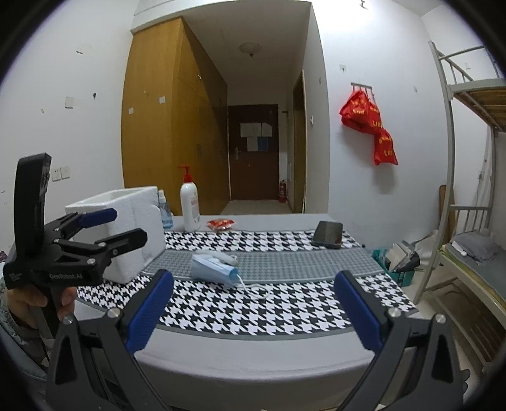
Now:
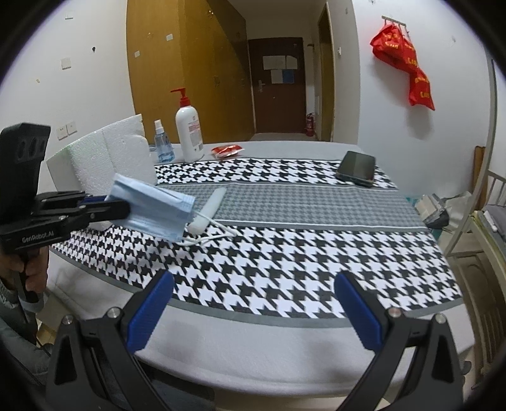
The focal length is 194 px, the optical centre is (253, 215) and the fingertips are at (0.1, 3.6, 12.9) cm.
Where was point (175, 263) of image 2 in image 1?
[189, 308]
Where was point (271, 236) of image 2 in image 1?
[271, 289]
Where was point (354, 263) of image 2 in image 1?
[330, 300]
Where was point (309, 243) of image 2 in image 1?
[298, 291]
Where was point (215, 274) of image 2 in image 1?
[221, 314]
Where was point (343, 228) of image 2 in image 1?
[320, 279]
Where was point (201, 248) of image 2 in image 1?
[207, 298]
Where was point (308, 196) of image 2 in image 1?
[292, 260]
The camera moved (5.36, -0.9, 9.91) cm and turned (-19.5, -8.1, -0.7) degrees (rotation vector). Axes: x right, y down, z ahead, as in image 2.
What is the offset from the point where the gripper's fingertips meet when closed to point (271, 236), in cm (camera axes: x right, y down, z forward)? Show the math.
Same point in image 1: (271, 289)
Lens distortion: small
Corrected for the turn = (271, 289) rotated by (19.5, 8.1, 0.7) degrees = (297, 221)
Disparity in x = 297 − 271 = 26 px
Pixels from centre = 297 − 253 = 44 px
Depth = (focal length × move right − pixels from centre × move ahead) ÷ disparity = (194 × 5.36 − 44 × 9.91) ÷ 26 = (1039.84 − 436.04) ÷ 26 = 603.8 ÷ 26 = 23.2 cm
Right of the camera = (x − centre x) × depth ÷ focal length = (271 − 253) × 23.2 ÷ 194 = 2.2 cm
Down from the camera = (y − centre y) × depth ÷ focal length = (236 − 215) × 23.2 ÷ 194 = 2.5 cm
From the fingertips = (right, down, depth) − fingertips = (2.2, 2.5, 23.2) − (0.1, 3.6, 12.9) = (2.1, -1.1, 10.3) cm
If I closed now, would that point be between the fingertips? no
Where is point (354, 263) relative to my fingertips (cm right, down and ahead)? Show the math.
Same point in image 1: (330, 300)
Lens distortion: too large to triangulate
Depth by eye ≈ 18.3 cm
Right of the camera ≈ 10.8 cm
Down from the camera ≈ 5.1 cm
From the fingertips = (right, down, depth) − fingertips = (10.8, 5.1, 18.3) − (0.1, 3.6, 12.9) = (10.7, 1.5, 5.4) cm
If I closed now, would that point be between the fingertips? no
